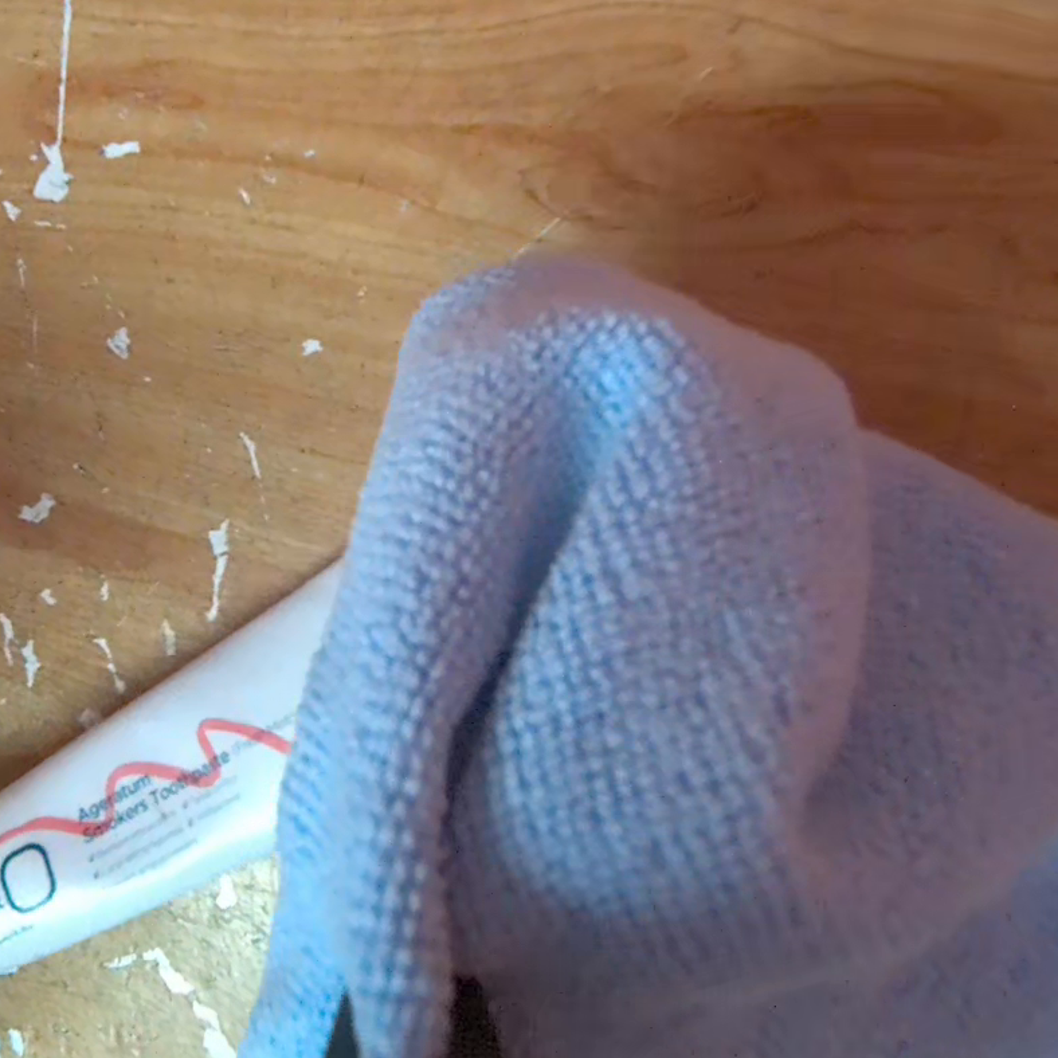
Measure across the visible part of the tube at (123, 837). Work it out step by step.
Physical span: about 3.7 cm
Endpoints: (63, 749), (166, 900)
Span in pixels = sqrt((166 - 63)^2 + (900 - 749)^2) = 183 px
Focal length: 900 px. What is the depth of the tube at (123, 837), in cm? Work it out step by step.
Distance from the camera = focal length * physical span / span in pixels = 900 * 3.7 / 183 = 18.2 cm
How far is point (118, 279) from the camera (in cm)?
21.6
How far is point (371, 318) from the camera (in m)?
0.20
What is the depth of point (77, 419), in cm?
22.0
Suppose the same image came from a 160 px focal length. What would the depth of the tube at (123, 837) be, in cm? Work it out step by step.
Distance from the camera = focal length * physical span / span in pixels = 160 * 3.7 / 183 = 3.2 cm
